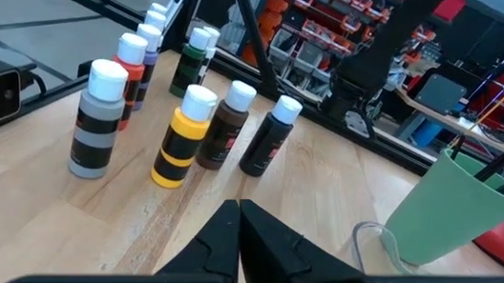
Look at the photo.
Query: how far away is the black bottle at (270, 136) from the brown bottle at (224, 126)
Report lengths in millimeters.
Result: 62 mm
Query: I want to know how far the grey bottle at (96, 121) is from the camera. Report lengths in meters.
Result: 0.236 m
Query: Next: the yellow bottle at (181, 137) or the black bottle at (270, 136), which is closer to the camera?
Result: the yellow bottle
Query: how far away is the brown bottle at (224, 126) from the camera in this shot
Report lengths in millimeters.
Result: 318 mm
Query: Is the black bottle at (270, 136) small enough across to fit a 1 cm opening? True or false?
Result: false
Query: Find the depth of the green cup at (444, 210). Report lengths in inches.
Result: 12.4 in
